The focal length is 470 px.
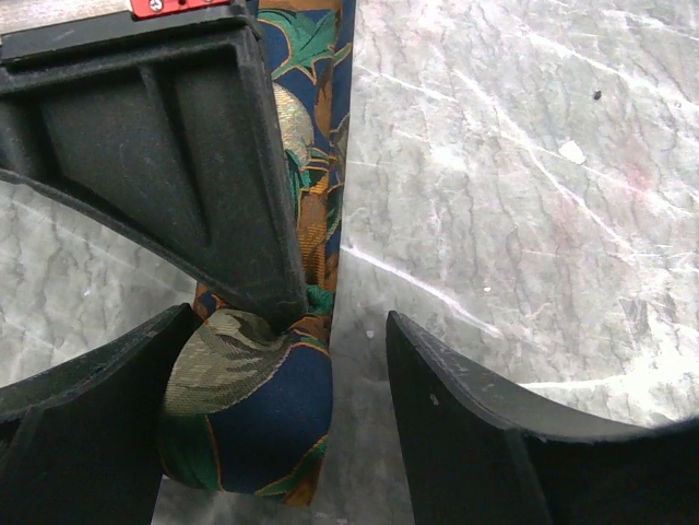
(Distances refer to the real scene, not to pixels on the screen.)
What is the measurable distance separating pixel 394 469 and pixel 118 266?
0.111 metres

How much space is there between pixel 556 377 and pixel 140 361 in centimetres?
12.9

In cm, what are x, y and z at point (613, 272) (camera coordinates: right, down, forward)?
(9.3, 0.4, 17.6)

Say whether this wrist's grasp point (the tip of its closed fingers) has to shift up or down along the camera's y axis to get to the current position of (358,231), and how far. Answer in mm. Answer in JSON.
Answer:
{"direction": "up", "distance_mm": 29}

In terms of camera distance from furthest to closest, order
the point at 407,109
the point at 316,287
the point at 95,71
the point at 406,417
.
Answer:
the point at 407,109 > the point at 316,287 > the point at 406,417 > the point at 95,71

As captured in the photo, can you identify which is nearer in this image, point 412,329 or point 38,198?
point 412,329

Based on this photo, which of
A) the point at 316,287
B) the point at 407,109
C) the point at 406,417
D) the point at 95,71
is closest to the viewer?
the point at 95,71

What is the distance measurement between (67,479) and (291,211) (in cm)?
7.7

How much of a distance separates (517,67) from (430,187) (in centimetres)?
7.1

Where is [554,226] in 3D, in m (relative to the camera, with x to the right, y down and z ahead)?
(0.074, -0.013, 0.179)

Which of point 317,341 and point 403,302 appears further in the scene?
point 403,302

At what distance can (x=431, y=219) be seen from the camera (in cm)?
17.4

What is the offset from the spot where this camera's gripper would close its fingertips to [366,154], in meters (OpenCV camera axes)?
(0.026, -0.059, 0.031)

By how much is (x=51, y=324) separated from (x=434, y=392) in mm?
123

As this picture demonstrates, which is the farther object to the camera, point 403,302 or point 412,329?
point 403,302

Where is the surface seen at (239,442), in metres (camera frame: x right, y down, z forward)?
(-0.024, 0.040, 0.102)

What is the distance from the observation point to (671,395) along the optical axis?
0.535 feet

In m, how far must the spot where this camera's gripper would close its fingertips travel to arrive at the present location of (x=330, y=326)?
0.015

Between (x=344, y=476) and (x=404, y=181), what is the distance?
0.339 feet

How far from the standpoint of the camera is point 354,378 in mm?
151

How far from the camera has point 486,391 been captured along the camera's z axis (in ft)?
0.284

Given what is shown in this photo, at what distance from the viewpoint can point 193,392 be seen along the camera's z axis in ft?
0.343

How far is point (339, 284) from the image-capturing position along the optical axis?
0.161 meters

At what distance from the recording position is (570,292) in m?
0.171

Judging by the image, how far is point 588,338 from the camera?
16.6 centimetres

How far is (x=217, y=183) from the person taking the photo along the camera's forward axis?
0.113m

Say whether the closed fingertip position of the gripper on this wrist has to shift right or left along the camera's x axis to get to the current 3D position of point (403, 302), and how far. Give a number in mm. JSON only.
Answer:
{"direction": "right", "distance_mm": 38}
